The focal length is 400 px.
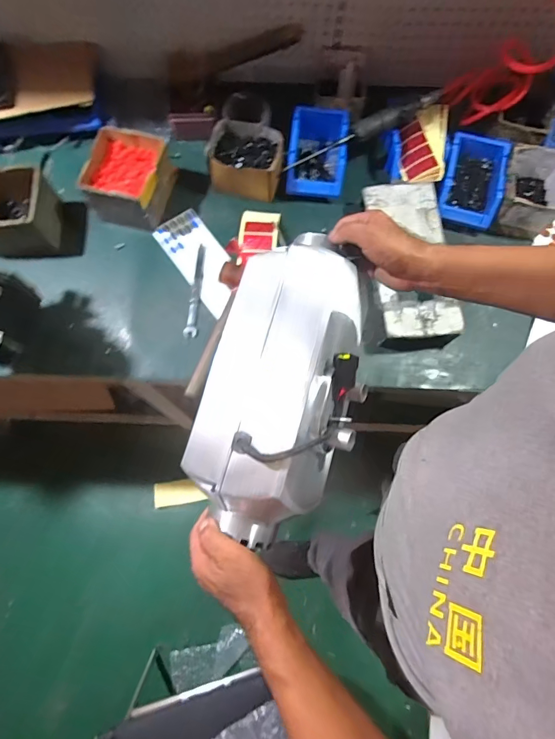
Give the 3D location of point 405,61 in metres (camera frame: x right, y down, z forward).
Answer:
(0.293, -0.707, 0.916)

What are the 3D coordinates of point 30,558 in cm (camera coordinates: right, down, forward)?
(-83.9, 64.2, 135.4)

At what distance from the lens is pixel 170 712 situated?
865 millimetres

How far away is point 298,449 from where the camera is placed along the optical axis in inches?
15.75

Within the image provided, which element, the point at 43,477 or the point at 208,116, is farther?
the point at 43,477

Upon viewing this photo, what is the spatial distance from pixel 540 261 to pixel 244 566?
1.423 feet

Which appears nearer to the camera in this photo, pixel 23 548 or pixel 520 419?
pixel 520 419

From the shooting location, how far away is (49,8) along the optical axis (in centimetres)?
94.5

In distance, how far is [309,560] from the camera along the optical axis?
1180 mm

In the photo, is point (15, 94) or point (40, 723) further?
point (40, 723)

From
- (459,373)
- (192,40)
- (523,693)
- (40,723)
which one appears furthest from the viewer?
(40,723)

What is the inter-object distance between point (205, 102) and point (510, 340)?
2.742 feet

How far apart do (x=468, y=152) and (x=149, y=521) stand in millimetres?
1460

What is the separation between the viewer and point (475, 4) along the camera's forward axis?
0.805m

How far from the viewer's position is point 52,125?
0.896 m

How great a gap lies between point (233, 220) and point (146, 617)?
1.339m

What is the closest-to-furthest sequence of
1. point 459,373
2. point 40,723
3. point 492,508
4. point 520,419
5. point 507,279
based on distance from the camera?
point 492,508
point 520,419
point 507,279
point 459,373
point 40,723

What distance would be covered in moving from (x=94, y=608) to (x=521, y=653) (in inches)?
61.20

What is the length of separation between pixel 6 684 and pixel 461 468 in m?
1.631

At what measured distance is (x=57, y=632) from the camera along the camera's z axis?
1316 mm

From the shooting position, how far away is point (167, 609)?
1398 mm

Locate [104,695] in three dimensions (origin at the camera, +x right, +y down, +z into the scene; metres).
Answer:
(-0.547, 1.034, 1.264)

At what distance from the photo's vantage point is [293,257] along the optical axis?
493 millimetres
